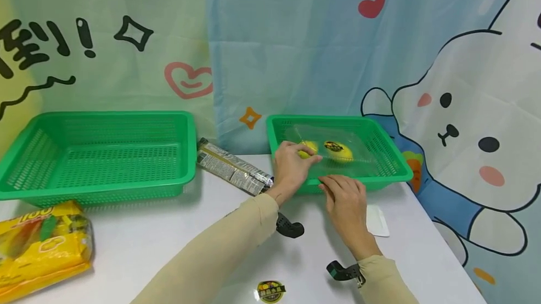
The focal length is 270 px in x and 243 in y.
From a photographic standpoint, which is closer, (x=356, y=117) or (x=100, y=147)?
(x=100, y=147)

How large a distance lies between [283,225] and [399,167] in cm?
39.4

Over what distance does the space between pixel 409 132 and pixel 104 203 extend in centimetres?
76.1

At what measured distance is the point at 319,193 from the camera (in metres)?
0.68

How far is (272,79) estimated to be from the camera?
25.76 inches

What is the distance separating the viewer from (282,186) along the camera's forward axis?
0.50 m

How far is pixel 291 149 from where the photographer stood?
55.3 centimetres

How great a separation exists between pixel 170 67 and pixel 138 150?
0.26 meters

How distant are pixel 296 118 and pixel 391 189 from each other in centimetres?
34.0

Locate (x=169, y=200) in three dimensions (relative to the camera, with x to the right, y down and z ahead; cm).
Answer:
(-22.7, 12.1, 62.1)

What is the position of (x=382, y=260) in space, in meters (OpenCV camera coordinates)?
(0.195, 0.211, 0.471)

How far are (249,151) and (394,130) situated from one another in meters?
0.43

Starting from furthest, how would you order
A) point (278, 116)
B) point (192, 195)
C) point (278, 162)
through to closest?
1. point (278, 116)
2. point (192, 195)
3. point (278, 162)

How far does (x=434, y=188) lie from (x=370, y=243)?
322 mm

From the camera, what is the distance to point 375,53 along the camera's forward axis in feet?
2.07

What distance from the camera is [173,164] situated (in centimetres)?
70.7

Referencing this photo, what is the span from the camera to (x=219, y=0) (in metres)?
0.49

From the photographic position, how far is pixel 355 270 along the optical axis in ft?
1.60

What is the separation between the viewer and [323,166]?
75.0 cm

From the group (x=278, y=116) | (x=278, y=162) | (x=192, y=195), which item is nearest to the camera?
(x=278, y=162)

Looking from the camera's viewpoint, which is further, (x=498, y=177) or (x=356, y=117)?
(x=356, y=117)

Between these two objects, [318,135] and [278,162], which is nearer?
[278,162]

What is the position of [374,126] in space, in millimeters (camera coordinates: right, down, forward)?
(311, -85, 798)
